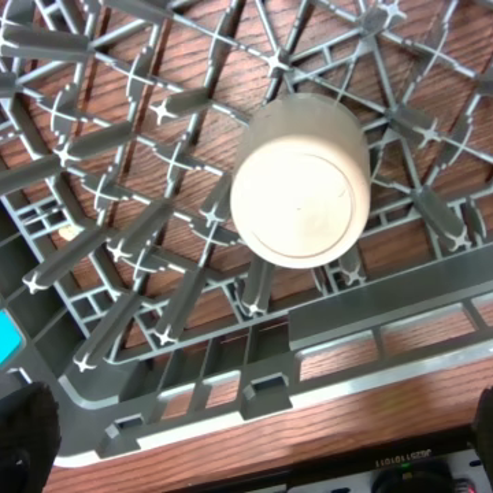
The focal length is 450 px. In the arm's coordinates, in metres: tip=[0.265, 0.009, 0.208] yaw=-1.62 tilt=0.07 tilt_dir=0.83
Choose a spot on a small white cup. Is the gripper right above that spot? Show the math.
Small white cup: pixel (300, 186)
Where the gripper would land: (280, 241)
Gap right in the picture: about 0.008 m
Gap up in the picture: about 0.023 m
Picture right, in the arm's axes = (cos(yaw), sin(yaw)) = (cos(-1.62), sin(-1.62)) = (-0.049, -0.999)
Picture up, in the arm's axes = (-sin(yaw), cos(yaw)) = (0.999, -0.049)
Move = gap right * picture right + gap up * picture up = 0.008 * (-0.049, -0.999) + 0.023 * (0.999, -0.049) = (0.023, -0.009) m
Goal = tip + move = (0.265, 0.009) + (0.023, -0.009) = (0.288, 0.000) m
Distance to move = sqrt(0.023^2 + (-0.009)^2) = 0.025 m
Lined up (within 0.02 m)? 0.025 >= 0.02, so no
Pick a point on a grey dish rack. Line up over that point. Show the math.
Grey dish rack: pixel (166, 390)
Where the gripper would land: (280, 241)
Gap right in the picture: about -0.074 m
Gap up in the picture: about -0.129 m
Picture right, in the arm's axes = (cos(yaw), sin(yaw)) = (cos(-1.62), sin(-1.62)) = (-0.049, -0.999)
Picture up, in the arm's axes = (-sin(yaw), cos(yaw)) = (0.999, -0.049)
Move = gap right * picture right + gap up * picture up = -0.074 * (-0.049, -0.999) + (-0.129) * (0.999, -0.049) = (-0.125, 0.080) m
Goal = tip + move = (0.265, 0.009) + (-0.125, 0.080) = (0.140, 0.089) m
Distance to move = sqrt((-0.125)^2 + 0.080^2) = 0.148 m
Lined up before moving (within 0.02 m)? 0.148 >= 0.02, so no
